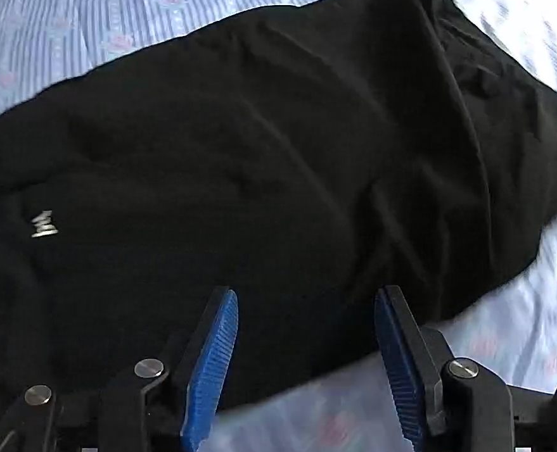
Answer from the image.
Where in the image can you see a small white logo?
Answer: (42,224)
